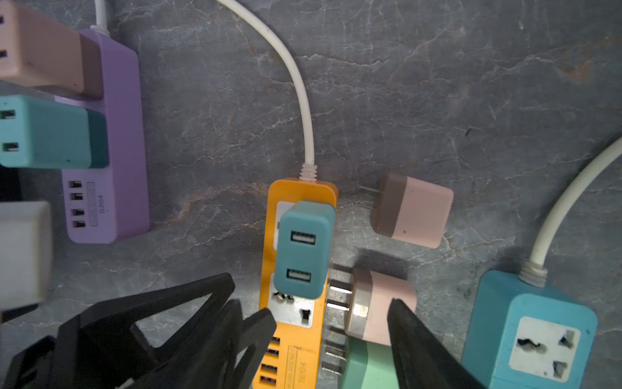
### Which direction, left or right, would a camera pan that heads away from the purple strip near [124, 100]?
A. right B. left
A.

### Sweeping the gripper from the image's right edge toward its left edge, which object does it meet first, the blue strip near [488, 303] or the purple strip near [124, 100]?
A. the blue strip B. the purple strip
A.

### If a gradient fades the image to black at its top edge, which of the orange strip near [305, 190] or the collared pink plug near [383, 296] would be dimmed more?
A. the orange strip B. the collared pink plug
A.

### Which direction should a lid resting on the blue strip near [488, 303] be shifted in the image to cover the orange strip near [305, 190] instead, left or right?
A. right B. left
B.

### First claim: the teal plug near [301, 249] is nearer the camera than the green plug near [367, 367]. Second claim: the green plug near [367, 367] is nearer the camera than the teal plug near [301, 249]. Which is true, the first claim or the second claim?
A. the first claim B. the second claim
A.

